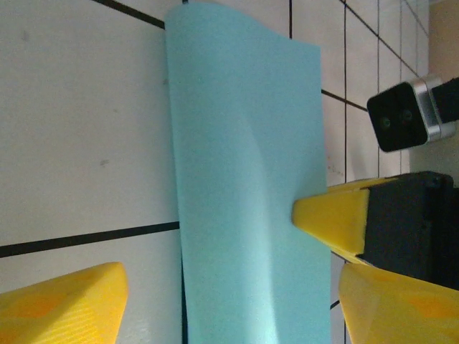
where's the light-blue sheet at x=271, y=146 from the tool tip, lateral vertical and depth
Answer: Right 23 mm, up 14 mm, forward 83 mm.
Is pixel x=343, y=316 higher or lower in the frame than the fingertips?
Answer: Lower.
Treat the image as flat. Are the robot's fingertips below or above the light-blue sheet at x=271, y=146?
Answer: Below.
